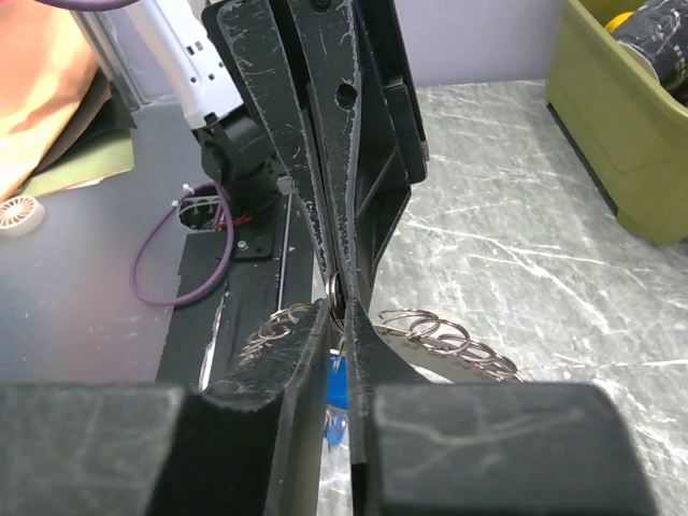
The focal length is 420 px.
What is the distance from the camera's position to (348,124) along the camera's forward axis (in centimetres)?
15.4

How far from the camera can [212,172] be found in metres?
0.48

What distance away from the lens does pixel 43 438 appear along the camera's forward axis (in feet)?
0.10

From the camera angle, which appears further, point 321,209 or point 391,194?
point 391,194

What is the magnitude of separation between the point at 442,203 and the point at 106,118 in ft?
1.77

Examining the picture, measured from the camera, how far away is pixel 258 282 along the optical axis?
0.50m

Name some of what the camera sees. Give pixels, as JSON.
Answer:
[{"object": "blue tag", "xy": [335, 392]}]

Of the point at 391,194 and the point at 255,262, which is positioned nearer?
the point at 391,194

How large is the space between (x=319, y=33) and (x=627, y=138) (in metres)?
0.44

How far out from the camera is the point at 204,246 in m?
0.53

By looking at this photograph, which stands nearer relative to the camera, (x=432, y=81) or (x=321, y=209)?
(x=321, y=209)

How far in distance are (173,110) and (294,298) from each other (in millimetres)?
456

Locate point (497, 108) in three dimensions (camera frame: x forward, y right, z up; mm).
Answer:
(670, 231, 235)

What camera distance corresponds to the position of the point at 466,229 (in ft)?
1.72

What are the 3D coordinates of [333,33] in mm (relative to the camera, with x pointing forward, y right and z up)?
(147, -6, 77)

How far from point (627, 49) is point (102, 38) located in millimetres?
730

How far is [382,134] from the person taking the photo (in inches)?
7.26

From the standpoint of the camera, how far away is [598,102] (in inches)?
19.78
